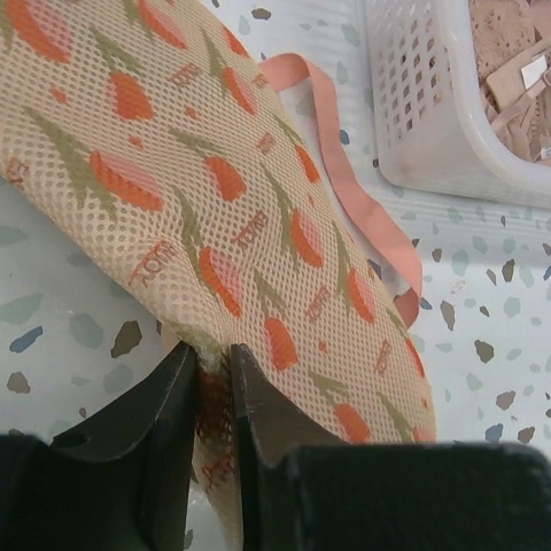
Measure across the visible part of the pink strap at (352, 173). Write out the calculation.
Physical size: about 17.8 cm
Endpoints: (285, 54), (421, 294)
Apparent size = sqrt((421 - 285)^2 + (294 - 54)^2) = 276 px
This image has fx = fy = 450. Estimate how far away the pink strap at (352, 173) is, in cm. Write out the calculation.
Depth = focal length * physical size / apparent size = 450 * 17.8 / 276 = 29.0 cm
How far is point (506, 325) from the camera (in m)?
0.327
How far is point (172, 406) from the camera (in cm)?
9.1
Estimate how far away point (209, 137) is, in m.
0.192
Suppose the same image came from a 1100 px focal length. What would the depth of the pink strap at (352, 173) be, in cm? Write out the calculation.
Depth = focal length * physical size / apparent size = 1100 * 17.8 / 276 = 70.9 cm
